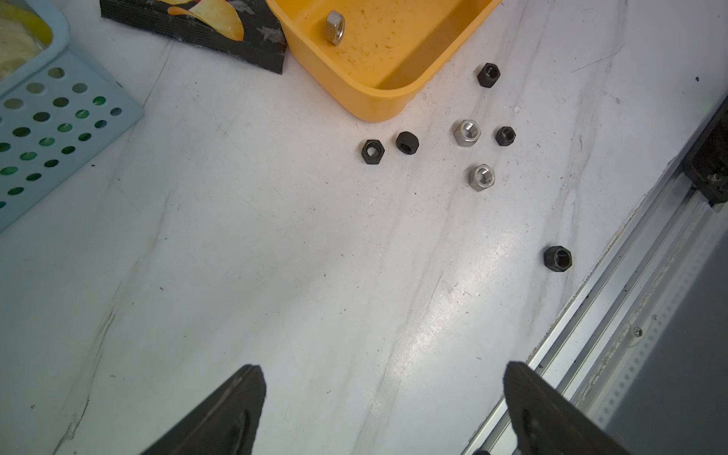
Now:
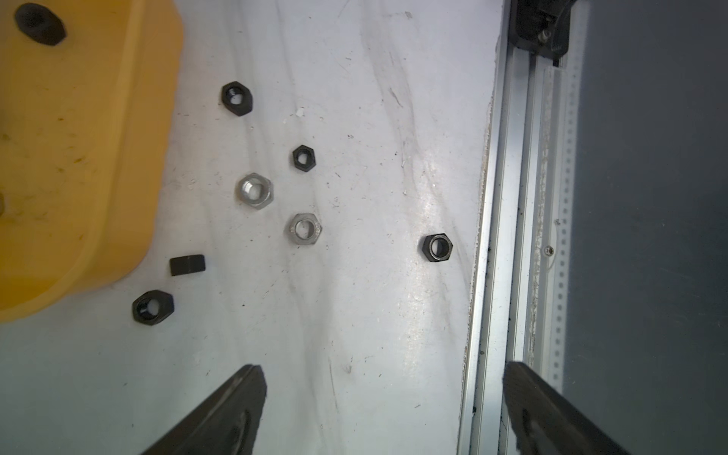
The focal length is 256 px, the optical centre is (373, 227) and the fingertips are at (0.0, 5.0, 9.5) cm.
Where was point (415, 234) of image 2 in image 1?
[545, 238]
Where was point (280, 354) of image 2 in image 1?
[416, 241]
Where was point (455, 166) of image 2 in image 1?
[597, 217]
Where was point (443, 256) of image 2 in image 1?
[562, 266]
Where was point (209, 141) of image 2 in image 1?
[456, 87]
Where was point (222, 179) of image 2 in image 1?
[449, 112]
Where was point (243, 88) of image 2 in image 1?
[497, 72]
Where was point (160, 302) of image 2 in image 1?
[377, 152]
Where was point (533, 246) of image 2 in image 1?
[625, 319]
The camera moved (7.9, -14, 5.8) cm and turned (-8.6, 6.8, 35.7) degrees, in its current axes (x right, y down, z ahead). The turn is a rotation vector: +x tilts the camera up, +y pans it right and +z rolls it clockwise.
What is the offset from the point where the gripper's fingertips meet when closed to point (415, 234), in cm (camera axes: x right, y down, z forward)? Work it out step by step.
Match in image 1: (545, 238)
Lens distortion: small
Corrected for the turn = (545, 238) rotated by (8.6, -6.8, -35.7) degrees = (475, 112)
Parallax in y = 112 - 234 = -122 px
Pixels from centre = 112 - 227 = -115 px
Depth = (focal length * move down - pixels from centre * move ahead) / parallax = (256 * (-14) - (-115) * 5.8) / (-122) = (-3584 - (-667)) / (-122) = -2917 / (-122) = 23.9 cm
Right of the camera = (x - centre x) * depth / focal length = (415 - 373) * 23.9 / 256 = 3.9 cm
Down from the camera = (y - centre y) * depth / focal length = (234 - 227) * 23.9 / 256 = 0.7 cm
Offset = (right, down, depth) - fingertips = (3.9, 0.7, 23.9) - (0.0, 5.0, 9.5) = (3.9, -4.3, 14.4) cm
If I closed now, would that point be between the fingertips? no
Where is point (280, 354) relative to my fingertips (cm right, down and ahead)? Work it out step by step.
Match in image 1: (416, 241)
Lens distortion: small
Corrected for the turn = (416, 241) rotated by (8.6, -6.8, -35.7) degrees = (376, 186)
Parallax in y = 186 - 354 = -168 px
Pixels from centre = 186 - 227 = -41 px
Depth = (focal length * move down - pixels from centre * move ahead) / parallax = (256 * (-14) - (-41) * 5.8) / (-168) = (-3584 - (-237.8)) / (-168) = -3346.2 / (-168) = 19.9 cm
Right of the camera ≈ -7.3 cm
Down from the camera ≈ 9.3 cm
Offset = (right, down, depth) - fingertips = (-7.3, 9.3, 19.9) - (0.0, 5.0, 9.5) = (-7.3, 4.3, 10.4) cm
If I closed now, would that point be between the fingertips? no
